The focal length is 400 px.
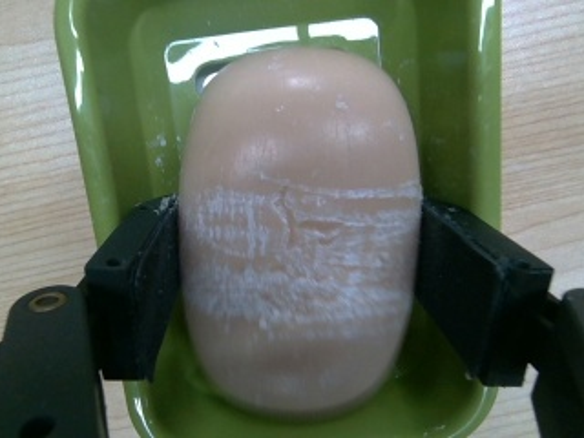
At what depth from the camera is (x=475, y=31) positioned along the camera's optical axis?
3.22 inches

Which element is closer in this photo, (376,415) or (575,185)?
(376,415)

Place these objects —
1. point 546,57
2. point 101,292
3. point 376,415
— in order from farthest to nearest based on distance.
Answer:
point 546,57
point 376,415
point 101,292

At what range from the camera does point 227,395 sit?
0.277 feet

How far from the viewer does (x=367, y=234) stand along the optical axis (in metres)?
0.078

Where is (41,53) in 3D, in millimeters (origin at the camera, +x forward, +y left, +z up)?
(113, 76, 50)

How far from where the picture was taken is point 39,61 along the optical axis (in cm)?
11.3

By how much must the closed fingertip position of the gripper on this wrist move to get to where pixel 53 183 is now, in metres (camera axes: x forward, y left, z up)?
(0.008, 0.076, 0.013)

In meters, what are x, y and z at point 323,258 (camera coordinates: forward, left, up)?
(0.077, -0.006, -0.008)

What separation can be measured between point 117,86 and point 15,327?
0.055m

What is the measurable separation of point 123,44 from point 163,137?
0.023 meters

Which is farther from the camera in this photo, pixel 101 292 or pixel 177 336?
pixel 177 336

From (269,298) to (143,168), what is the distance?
0.152 ft

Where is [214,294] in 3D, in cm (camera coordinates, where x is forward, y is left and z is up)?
(7.8, 1.6, -1.5)

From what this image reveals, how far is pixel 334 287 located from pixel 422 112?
50mm

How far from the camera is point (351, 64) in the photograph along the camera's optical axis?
3.15 inches

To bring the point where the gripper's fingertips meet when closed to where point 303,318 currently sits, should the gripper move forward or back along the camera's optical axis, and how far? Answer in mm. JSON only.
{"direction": "back", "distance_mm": 34}

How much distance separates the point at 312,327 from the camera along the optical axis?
0.259 ft

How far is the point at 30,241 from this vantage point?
12.3 cm

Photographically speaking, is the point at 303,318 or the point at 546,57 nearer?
the point at 303,318

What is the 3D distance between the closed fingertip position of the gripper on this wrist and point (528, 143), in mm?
77

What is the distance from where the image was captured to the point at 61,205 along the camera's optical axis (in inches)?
4.77

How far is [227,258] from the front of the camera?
7.6cm

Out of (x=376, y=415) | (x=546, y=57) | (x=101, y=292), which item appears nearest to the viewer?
(x=101, y=292)

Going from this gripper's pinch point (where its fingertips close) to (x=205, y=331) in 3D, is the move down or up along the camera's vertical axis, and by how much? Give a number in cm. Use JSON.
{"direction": "down", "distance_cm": 2.1}

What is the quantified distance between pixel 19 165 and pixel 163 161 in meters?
0.058
